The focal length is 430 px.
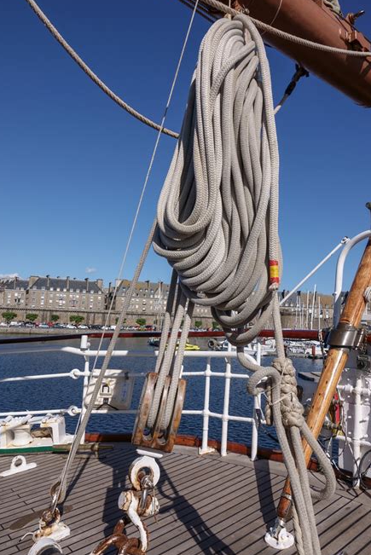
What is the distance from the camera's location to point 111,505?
10.0 ft

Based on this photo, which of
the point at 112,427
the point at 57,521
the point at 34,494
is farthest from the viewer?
the point at 112,427

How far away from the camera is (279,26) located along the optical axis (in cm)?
324

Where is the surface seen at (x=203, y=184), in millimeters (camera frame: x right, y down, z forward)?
(79, -406, 1875)

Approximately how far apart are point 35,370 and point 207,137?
98.9ft

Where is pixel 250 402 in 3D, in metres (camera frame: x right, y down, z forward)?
(2.84, 5.49, 18.68)

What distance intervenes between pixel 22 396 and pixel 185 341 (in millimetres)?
19157

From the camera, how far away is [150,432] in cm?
197

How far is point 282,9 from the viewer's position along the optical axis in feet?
10.4

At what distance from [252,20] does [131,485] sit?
7.94 ft

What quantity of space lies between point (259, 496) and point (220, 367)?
3387 cm

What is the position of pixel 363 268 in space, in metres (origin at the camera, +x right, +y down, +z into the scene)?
(1.49, -0.07, 3.57)

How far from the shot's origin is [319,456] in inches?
59.6

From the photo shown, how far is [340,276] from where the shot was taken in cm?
393

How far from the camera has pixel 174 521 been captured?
9.34ft

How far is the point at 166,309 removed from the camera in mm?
2171

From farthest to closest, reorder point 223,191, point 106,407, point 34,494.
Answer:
1. point 106,407
2. point 34,494
3. point 223,191

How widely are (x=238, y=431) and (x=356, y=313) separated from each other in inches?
391

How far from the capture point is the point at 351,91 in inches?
155

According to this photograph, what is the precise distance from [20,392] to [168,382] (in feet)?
65.8

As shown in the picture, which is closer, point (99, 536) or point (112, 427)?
point (99, 536)

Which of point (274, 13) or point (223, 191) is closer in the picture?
point (223, 191)
